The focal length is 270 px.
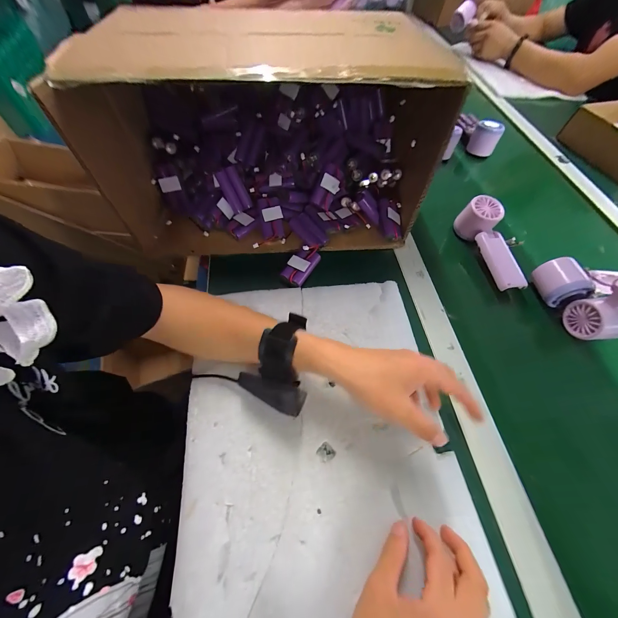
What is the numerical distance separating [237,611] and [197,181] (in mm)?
522

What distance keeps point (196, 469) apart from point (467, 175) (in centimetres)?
80.3

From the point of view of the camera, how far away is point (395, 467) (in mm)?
281

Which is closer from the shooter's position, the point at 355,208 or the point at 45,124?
the point at 355,208

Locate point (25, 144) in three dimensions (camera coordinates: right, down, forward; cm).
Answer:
(-68.6, -39.9, 65.5)

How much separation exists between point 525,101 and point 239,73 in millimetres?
950

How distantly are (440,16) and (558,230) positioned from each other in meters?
1.045

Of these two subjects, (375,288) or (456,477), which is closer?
(456,477)

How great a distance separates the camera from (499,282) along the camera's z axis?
0.405 m

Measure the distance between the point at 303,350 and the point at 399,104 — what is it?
0.423m

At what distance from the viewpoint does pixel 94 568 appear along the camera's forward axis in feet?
0.675

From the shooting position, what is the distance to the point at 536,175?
40.83 inches

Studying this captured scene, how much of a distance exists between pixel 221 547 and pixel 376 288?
337 millimetres

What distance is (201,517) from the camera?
0.251 m

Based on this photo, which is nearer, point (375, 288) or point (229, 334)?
point (229, 334)

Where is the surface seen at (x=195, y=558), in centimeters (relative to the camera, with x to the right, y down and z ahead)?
(-9.8, 21.7, 23.5)

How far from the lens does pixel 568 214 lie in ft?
3.471

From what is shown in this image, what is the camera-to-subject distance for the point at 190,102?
1.344 ft

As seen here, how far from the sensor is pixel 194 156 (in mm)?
422

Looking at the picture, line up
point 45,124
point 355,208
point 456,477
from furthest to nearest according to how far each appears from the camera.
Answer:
point 45,124 → point 355,208 → point 456,477

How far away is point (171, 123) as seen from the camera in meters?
0.441

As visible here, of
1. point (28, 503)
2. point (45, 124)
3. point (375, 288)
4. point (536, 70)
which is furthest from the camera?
point (45, 124)

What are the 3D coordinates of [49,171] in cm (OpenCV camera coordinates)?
(-64.9, -34.3, 67.6)
